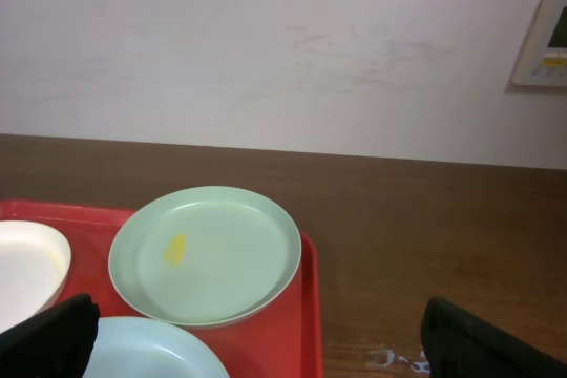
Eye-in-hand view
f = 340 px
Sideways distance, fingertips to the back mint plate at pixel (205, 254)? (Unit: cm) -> 5.5 cm left
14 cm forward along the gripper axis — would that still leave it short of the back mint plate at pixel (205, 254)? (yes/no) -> Yes
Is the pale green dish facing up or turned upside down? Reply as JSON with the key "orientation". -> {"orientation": "facing up"}
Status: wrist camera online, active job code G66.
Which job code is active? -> G66
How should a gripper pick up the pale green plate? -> Gently pinch its rim, keeping it level.
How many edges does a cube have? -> A cube has twelve edges.
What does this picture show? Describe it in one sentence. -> A red tray holding a pale green plate, a pale blue dish and a white dish sits on a brown wooden surface by a white wall, with dark gripper fingers at the edges.
